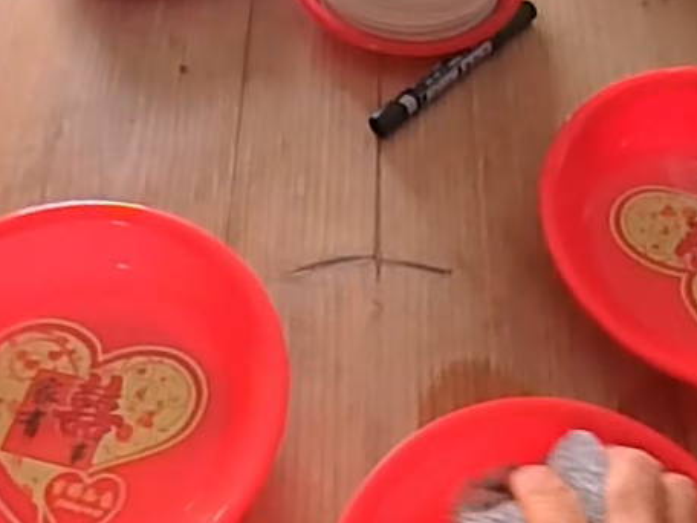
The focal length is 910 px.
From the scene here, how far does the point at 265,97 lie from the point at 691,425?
0.295 metres

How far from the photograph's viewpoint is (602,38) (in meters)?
0.558

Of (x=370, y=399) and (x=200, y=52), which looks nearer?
(x=370, y=399)

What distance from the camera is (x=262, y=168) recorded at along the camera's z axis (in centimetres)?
51.0

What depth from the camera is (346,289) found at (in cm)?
47.2

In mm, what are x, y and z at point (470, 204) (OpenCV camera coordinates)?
(67, -32, 497)

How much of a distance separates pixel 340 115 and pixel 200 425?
19.9 centimetres

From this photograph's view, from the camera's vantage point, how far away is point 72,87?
1.759ft

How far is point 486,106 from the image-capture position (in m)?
0.531

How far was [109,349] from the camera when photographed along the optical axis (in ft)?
1.487

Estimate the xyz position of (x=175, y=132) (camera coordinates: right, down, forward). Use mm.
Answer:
(-98, -73, 522)

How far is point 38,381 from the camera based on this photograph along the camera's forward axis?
44.3 centimetres

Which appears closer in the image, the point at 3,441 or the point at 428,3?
the point at 3,441

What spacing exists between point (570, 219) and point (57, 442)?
270mm

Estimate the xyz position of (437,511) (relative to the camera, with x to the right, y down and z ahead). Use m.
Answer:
(0.038, 0.106, 0.389)

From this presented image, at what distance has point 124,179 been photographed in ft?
1.659

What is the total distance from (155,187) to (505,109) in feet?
0.673

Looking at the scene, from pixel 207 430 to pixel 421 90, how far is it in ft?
0.736

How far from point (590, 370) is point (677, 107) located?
143 mm

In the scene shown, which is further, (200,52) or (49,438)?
(200,52)

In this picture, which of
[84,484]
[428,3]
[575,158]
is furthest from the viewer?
[428,3]

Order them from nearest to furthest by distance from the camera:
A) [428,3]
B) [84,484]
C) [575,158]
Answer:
[84,484], [575,158], [428,3]

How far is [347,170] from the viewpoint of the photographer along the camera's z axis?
0.508 metres
